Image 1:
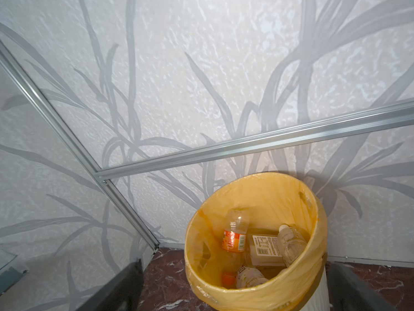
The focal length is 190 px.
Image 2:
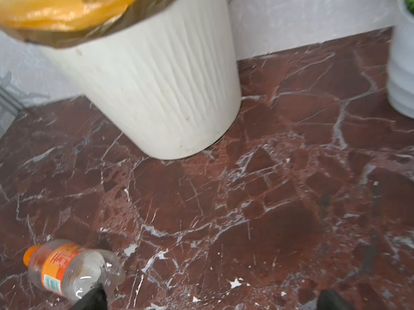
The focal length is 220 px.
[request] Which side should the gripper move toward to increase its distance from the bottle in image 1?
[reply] Left
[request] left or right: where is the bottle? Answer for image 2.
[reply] Left
